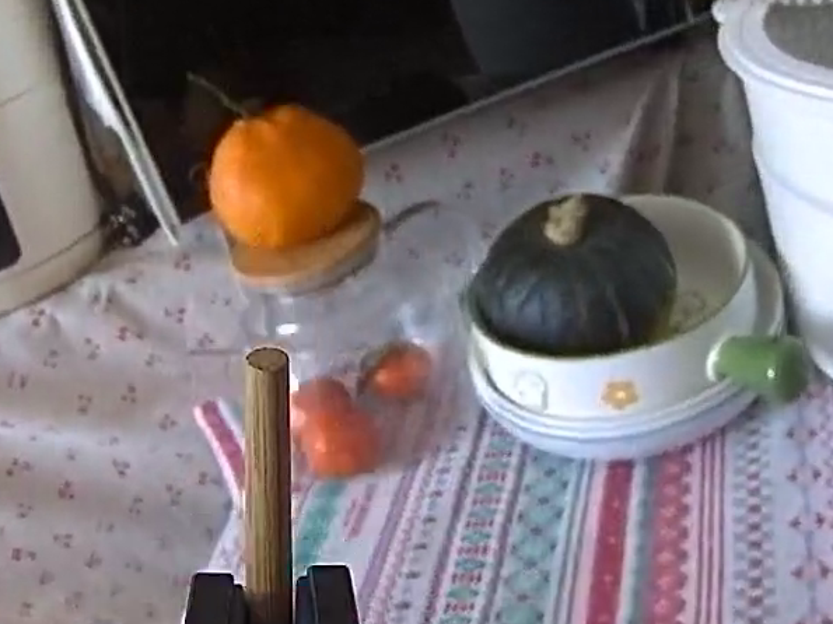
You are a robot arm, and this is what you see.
If one sentence says the dark squash is not left of centre and another says the dark squash is not right of centre, which sentence is correct, the first or the second?
Answer: The first.
To fix the centring error on the dark squash, should the camera be rotated left or right?
Answer: Right.
